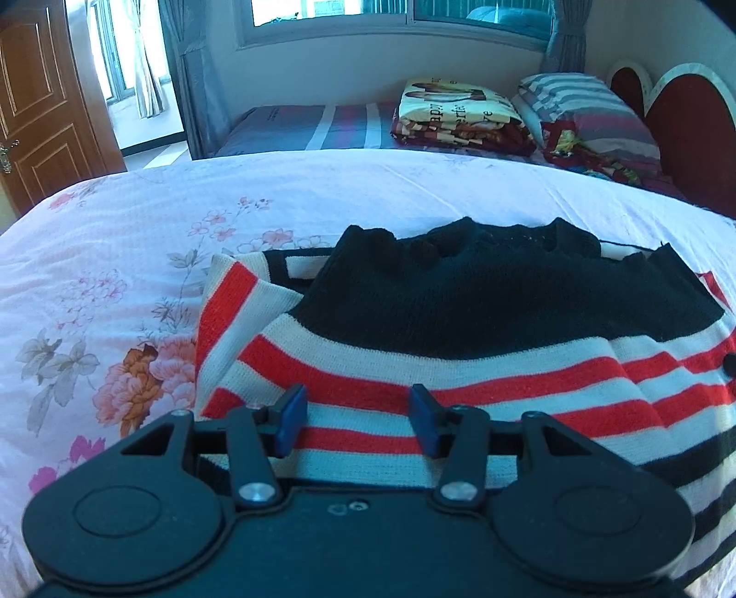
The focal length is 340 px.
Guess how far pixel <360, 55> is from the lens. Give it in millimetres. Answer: 1321 mm
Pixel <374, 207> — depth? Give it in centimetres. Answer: 30.7 cm
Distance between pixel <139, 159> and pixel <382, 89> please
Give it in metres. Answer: 2.710 m
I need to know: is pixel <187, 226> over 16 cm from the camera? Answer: Yep
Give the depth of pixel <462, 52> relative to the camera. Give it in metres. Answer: 1.269 m
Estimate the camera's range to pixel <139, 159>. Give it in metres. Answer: 2.693 m
